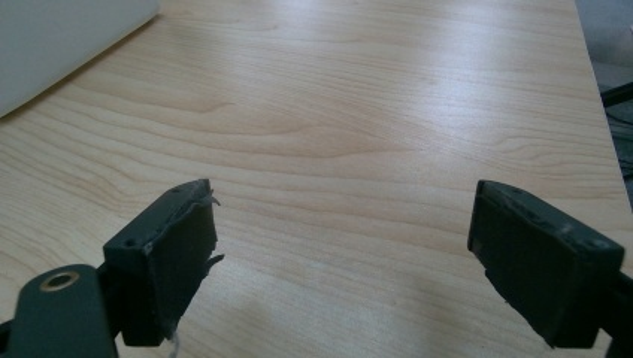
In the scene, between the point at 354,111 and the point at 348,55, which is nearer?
the point at 354,111

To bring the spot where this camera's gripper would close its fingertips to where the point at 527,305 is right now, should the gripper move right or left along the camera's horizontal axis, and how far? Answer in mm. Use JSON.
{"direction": "right", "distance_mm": 40}

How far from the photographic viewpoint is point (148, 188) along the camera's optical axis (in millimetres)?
146

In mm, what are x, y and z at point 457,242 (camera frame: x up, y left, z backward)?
(-24, -54, -123)

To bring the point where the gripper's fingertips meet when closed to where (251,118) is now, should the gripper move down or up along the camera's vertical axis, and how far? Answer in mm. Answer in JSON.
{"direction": "up", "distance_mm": 39}

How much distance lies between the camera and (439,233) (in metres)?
0.125

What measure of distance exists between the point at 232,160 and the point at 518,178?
13.0 cm

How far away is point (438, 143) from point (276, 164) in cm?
7.8

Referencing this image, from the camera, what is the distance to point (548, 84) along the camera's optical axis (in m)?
0.184

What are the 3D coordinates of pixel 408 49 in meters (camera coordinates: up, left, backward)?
(0.085, -0.061, -0.215)

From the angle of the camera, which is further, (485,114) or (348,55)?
(348,55)

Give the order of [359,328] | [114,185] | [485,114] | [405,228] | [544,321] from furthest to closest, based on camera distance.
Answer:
[485,114] > [114,185] > [405,228] > [359,328] > [544,321]

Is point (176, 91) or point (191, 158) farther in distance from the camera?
point (176, 91)

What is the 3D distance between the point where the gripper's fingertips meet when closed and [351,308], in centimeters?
3.7

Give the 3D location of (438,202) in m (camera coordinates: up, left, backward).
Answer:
(-0.010, -0.051, -0.135)

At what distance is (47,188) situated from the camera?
14.8 cm

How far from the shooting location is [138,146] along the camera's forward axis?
0.164 m

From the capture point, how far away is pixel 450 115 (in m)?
0.170

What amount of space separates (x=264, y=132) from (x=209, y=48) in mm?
102

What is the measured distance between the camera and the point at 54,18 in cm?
19.0

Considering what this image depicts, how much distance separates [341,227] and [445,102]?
0.099 m

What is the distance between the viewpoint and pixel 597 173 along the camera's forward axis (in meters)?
0.141

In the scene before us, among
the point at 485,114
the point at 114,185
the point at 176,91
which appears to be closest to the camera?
the point at 114,185

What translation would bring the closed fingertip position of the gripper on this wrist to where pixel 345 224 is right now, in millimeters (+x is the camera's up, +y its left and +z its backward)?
(-12, -3, -17)

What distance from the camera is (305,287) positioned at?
0.374 ft

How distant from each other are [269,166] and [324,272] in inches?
2.28

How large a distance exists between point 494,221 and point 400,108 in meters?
0.106
